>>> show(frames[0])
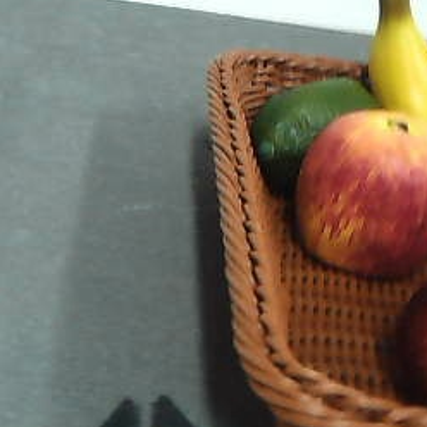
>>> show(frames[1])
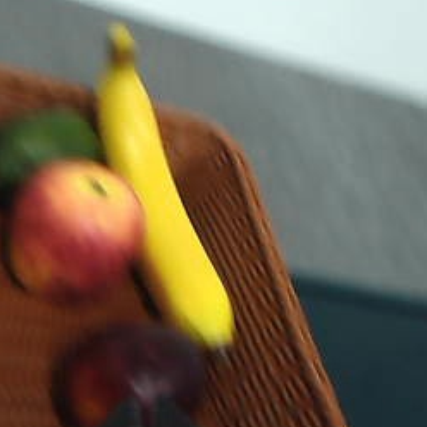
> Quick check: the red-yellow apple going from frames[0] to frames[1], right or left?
left
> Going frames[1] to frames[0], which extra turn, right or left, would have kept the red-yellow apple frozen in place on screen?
right
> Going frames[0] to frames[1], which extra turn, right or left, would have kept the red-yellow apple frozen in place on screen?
left
